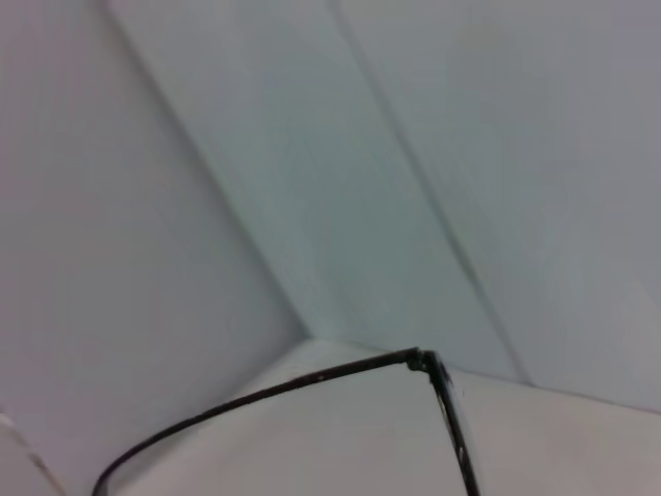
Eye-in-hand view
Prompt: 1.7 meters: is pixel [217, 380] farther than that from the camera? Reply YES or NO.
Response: NO

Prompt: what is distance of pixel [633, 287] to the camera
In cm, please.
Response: 43.8 centimeters

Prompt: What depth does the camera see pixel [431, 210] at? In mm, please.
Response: 557 millimeters

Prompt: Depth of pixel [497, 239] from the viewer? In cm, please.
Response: 51.3 centimeters

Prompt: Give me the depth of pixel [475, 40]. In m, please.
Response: 0.415 meters

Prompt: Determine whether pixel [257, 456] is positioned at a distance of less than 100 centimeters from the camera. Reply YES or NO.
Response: YES

